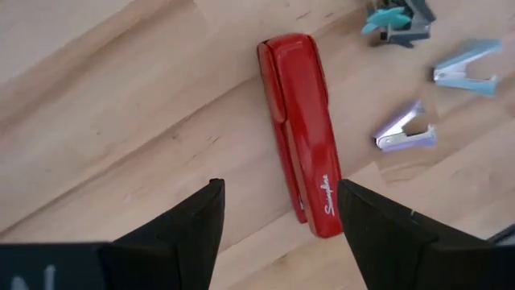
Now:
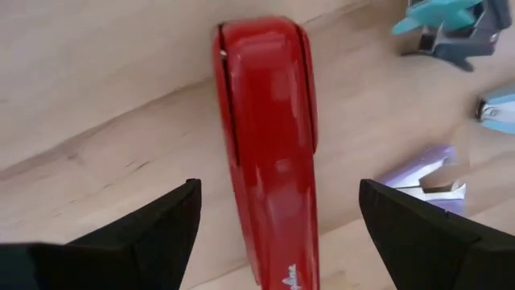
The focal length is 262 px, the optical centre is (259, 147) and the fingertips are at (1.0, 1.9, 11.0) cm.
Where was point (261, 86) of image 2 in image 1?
[294, 74]
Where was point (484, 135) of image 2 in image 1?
[440, 91]
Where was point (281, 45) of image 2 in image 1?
[302, 48]
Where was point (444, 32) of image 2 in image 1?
[392, 28]
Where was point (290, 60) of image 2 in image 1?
[308, 57]
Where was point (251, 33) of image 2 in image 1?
[285, 44]
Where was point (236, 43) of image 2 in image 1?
[278, 50]
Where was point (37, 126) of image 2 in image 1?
[155, 118]
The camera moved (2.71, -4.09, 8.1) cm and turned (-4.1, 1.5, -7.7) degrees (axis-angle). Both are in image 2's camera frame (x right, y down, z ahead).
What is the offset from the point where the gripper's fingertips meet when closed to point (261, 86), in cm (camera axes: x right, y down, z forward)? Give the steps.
Same point in image 1: (294, 74)
Lens distortion: small
Corrected for the turn = (294, 74) rotated by (4.1, -1.5, 7.7) degrees = (299, 59)
Parallax in x = 299 - 261 = 38 px
Pixels from centre = 299 - 259 = 40 px
Depth = (focal length * move right - pixels from centre * move ahead) / parallax = (262 * 2.71 - 40 * 8.1) / 38 = (710.02 - 324) / 38 = 386.02 / 38 = 10.2 cm
Right of the camera = (x - centre x) * depth / focal length = (261 - 259) * 10.2 / 262 = 0.1 cm
Down from the camera = (y - centre y) * depth / focal length = (86 - 147) * 10.2 / 262 = -2.4 cm
From the fingertips = (right, down, depth) - fingertips = (0.1, -2.4, 10.2) - (1.0, 1.9, 11.0) = (-0.9, -4.3, -0.8) cm
Between the fingers? no
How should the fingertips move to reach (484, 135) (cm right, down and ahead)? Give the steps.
Same point in image 1: (440, 91)
Lens distortion: small
Corrected for the turn = (440, 91) rotated by (4.1, -1.5, 7.7) degrees = (440, 97)
Parallax in x = 440 - 484 = -44 px
Pixels from centre = 440 - 259 = 181 px
Depth = (focal length * move right - pixels from centre * move ahead) / parallax = (262 * 2.71 - 181 * 8.1) / (-44) = (710.02 - 1466.1) / (-44) = -756.08 / (-44) = 17.2 cm
Right of the camera ≈ 15.0 cm
Down from the camera ≈ -0.8 cm
From the fingertips = (right, down, depth) - fingertips = (15.0, -0.8, 17.2) - (1.0, 1.9, 11.0) = (14.0, -2.7, 6.2) cm
Between the fingers? no
